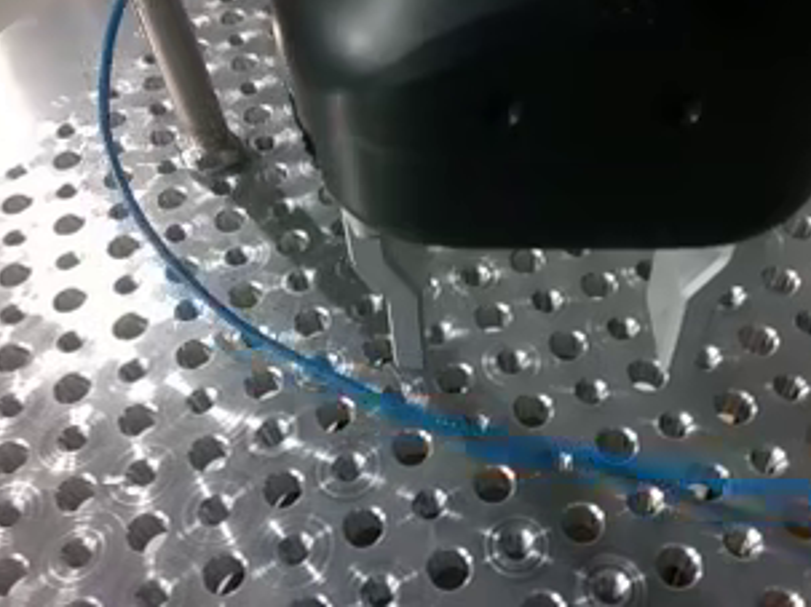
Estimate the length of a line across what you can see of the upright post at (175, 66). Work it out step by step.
Real size ≈ 1.2 cm
Edge pixels: (160, 73), (203, 55)
Size in the image = √((203 - 160)² + (73 - 55)²) = 47 px
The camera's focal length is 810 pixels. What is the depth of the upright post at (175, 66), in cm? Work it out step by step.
Distance from the camera = focal length × real size / size in the image = 810 × 1.2 / 47 = 20.7 cm
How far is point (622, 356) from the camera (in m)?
0.191
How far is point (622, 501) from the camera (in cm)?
17.0
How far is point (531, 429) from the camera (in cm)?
18.1
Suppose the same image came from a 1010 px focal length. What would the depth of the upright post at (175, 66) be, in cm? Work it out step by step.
Distance from the camera = focal length × real size / size in the image = 1010 × 1.2 / 47 = 25.8 cm
